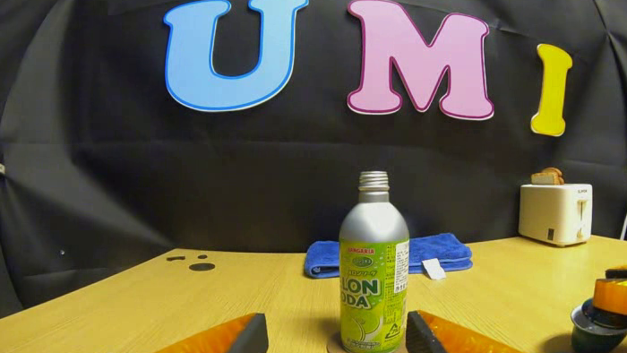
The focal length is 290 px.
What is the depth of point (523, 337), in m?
0.225
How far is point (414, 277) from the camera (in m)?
0.468
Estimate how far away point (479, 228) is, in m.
0.642
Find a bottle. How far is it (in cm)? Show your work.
Location: (374, 228)
Edges: (339, 263), (407, 263)
Apparent span = 407 - 339 = 68 px
Actual span ≈ 5.8 cm
Distance = focal length × actual span / apparent span = 290 × 5.8 / 68 = 24.7 cm
